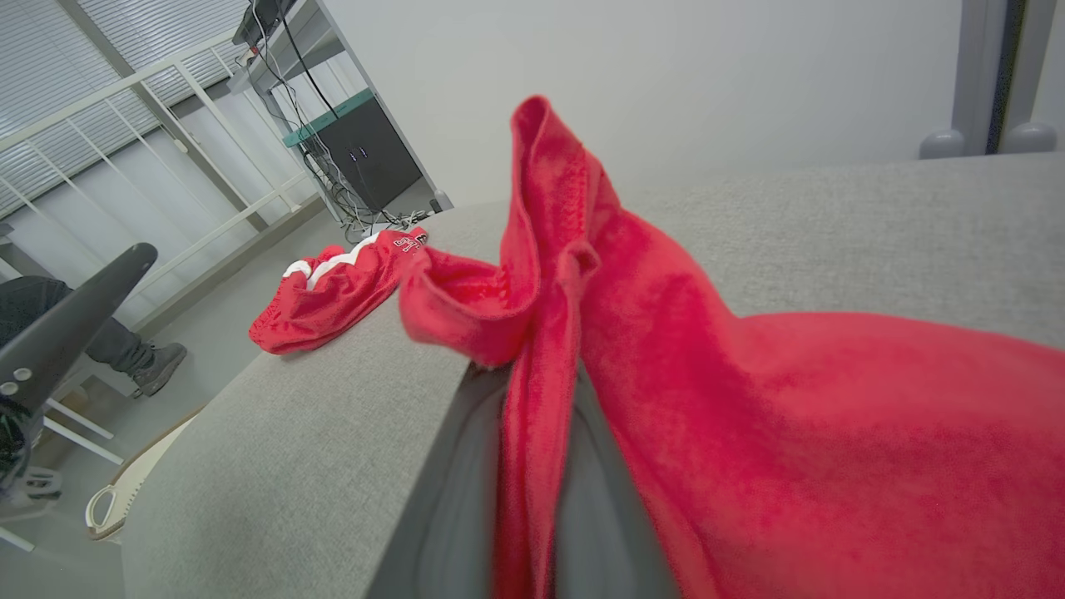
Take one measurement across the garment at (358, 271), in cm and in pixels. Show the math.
Real size: about 21.5 cm
Endpoints: (252, 340), (422, 230)
Size in the image = sqrt((422 - 252)^2 + (340 - 230)^2) = 202 px
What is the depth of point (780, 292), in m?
0.195
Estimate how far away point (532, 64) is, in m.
0.669
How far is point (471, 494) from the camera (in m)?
0.060
